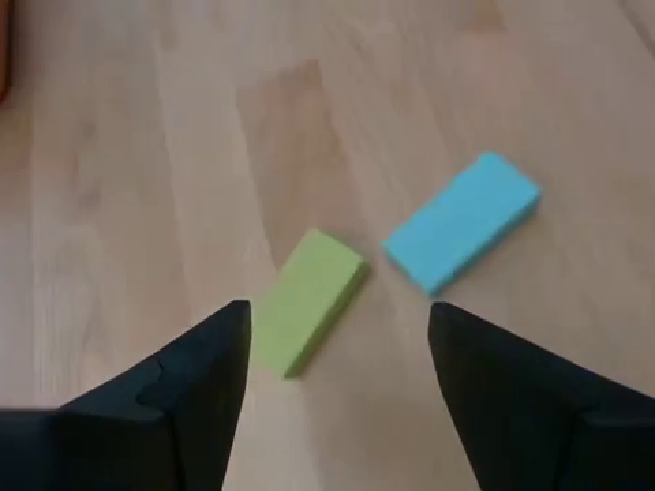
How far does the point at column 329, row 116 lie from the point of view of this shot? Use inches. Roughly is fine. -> 9 inches
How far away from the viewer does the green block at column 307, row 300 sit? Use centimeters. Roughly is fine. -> 19 centimeters
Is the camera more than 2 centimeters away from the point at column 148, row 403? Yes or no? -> yes
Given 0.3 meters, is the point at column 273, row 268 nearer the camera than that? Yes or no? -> yes
